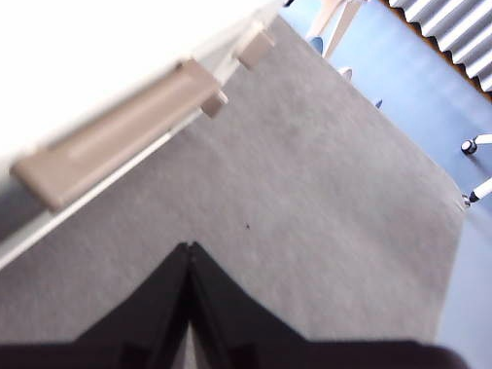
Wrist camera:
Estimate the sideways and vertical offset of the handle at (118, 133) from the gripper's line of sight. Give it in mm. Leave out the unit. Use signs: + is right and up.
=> -36, 10
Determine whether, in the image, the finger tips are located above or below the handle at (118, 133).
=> below
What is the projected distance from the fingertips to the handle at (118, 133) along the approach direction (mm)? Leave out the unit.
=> 107
